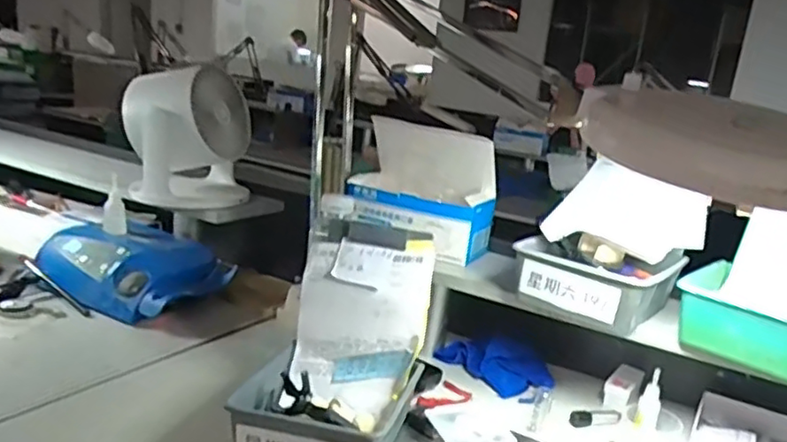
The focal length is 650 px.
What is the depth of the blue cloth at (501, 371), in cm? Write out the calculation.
Opposite edges: (434, 353), (554, 385)
Physical size ≈ 16.9 cm
Size in pixels = √((554 - 434)² + (385 - 353)²) = 124 px
Distance from the camera = focal length · physical size / size in pixels = 650 · 16.9 / 124 = 88.6 cm
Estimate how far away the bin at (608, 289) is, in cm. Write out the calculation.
Opposite edges: (512, 245), (687, 262)
Physical size ≈ 20.8 cm
Size in pixels = √((687 - 512)² + (262 - 245)²) = 176 px
Distance from the camera = focal length · physical size / size in pixels = 650 · 20.8 / 176 = 76.8 cm
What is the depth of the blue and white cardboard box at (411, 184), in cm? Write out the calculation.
Opposite edges: (346, 181), (494, 212)
Physical size ≈ 21.5 cm
Size in pixels = √((494 - 346)² + (212 - 181)²) = 151 px
Distance from the camera = focal length · physical size / size in pixels = 650 · 21.5 / 151 = 92.5 cm
